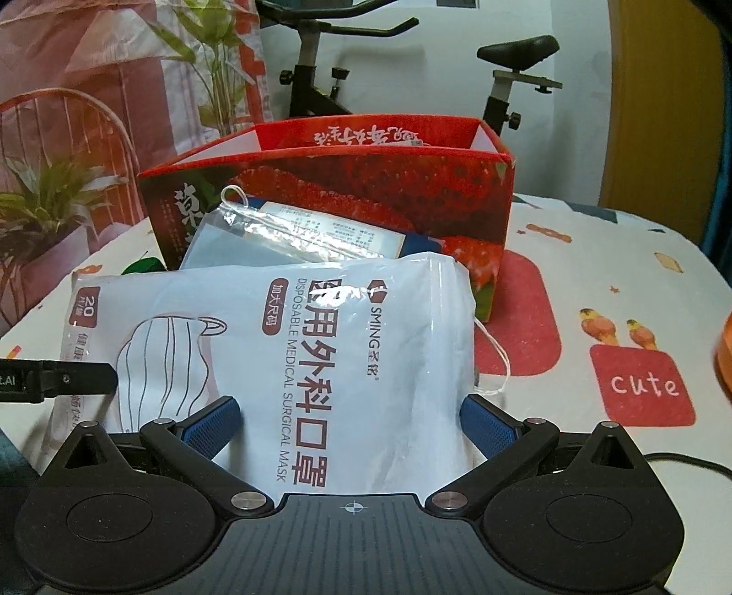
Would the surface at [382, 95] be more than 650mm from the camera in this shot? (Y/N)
Y
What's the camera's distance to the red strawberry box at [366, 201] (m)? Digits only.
0.212
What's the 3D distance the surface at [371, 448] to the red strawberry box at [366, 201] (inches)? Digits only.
6.0
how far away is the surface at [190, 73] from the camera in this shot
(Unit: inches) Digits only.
21.0
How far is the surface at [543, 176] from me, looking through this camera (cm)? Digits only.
106.3
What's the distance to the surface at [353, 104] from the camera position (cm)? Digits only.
110.7
